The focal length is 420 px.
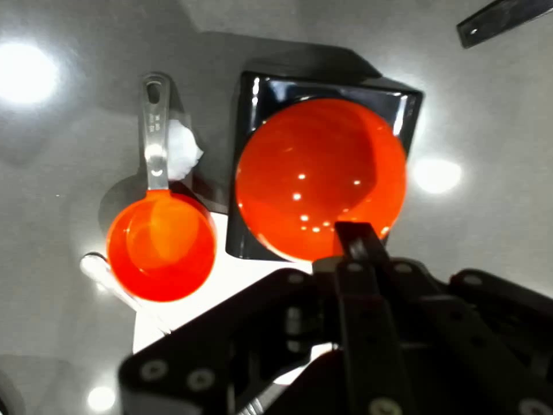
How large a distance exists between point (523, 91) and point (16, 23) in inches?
13.30

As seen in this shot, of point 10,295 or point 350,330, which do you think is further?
point 10,295

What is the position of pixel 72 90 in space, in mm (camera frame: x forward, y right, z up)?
(286, -137, 79)

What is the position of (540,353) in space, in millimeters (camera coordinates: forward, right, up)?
(104, 65, -36)

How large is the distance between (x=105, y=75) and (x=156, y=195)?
0.087m

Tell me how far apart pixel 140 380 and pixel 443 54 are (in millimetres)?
278

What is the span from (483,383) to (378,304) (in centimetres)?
3.0

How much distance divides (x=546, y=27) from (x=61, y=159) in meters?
0.344

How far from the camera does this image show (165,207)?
12.26 inches

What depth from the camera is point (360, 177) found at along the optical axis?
7.14 inches

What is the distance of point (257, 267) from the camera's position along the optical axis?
34.1cm

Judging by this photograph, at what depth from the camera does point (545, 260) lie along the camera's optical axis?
13.74 inches

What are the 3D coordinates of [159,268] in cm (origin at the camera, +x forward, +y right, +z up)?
(32.6, -9.0, -4.7)

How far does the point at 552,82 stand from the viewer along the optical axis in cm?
29.1

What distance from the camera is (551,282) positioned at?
35.8cm

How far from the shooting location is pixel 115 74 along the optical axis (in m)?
0.282

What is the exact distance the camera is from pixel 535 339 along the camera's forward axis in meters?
0.105

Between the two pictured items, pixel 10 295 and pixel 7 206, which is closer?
pixel 7 206

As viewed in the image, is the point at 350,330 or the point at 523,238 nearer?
the point at 350,330

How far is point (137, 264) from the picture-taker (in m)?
0.322

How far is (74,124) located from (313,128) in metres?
0.193

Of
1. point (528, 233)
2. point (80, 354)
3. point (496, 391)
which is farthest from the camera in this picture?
point (80, 354)

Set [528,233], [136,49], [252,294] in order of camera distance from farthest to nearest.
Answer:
[528,233]
[136,49]
[252,294]
